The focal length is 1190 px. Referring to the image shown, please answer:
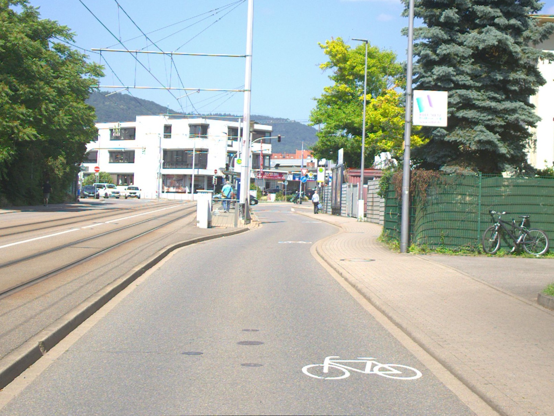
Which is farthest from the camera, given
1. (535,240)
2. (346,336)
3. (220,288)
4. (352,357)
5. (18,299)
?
(535,240)

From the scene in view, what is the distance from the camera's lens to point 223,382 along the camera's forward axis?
31.2ft

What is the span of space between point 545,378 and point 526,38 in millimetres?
26267

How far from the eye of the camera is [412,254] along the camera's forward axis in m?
27.0

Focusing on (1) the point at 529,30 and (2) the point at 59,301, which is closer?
(2) the point at 59,301

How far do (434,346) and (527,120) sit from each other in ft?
84.8

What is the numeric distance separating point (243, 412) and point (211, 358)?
8.36ft

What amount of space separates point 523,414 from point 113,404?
287cm

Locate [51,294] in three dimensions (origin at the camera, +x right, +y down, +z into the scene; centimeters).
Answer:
(-288, 110, 1510)

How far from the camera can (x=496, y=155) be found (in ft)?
116

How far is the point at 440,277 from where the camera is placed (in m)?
20.1

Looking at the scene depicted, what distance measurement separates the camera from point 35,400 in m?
8.58

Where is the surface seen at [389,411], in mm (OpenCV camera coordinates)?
(791, 1419, 8364)

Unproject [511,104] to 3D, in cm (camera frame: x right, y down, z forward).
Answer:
(679, -297, 3446)

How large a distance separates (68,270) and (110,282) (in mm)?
1933

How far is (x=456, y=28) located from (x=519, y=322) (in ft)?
74.9

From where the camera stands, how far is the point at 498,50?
113ft

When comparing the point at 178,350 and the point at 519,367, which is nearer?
the point at 519,367

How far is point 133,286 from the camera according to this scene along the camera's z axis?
17.7 m

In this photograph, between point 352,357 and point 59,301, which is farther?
point 59,301

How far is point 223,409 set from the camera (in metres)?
8.25

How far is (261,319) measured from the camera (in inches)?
558

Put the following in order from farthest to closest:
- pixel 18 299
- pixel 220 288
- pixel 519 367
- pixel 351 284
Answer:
pixel 351 284, pixel 220 288, pixel 18 299, pixel 519 367
